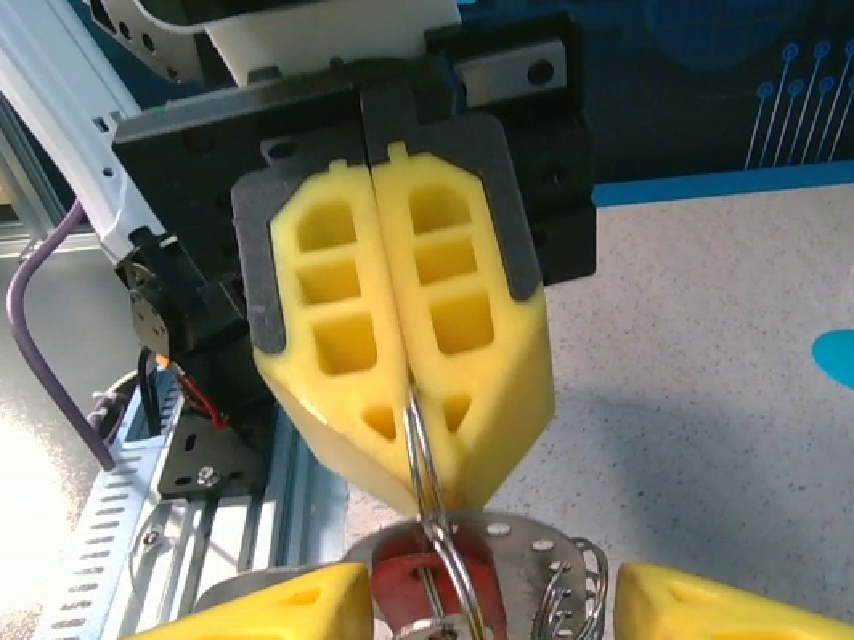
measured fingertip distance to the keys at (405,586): 15 millimetres
